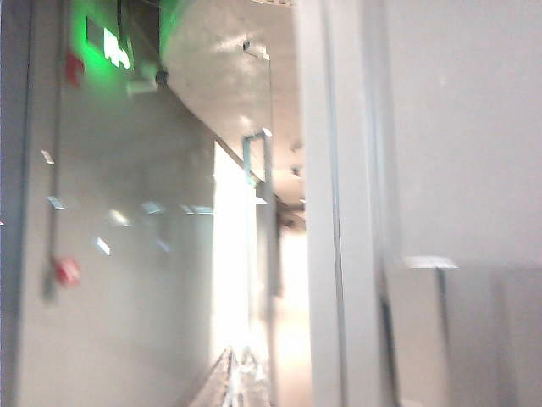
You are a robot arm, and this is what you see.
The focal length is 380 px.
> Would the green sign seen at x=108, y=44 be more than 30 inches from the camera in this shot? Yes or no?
yes
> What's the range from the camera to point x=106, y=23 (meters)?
1.70 meters
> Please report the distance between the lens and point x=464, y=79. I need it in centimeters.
23 centimeters
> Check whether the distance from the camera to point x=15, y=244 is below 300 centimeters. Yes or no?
yes
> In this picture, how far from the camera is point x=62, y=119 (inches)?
58 inches
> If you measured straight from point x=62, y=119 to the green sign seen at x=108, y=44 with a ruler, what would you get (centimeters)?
45 centimeters
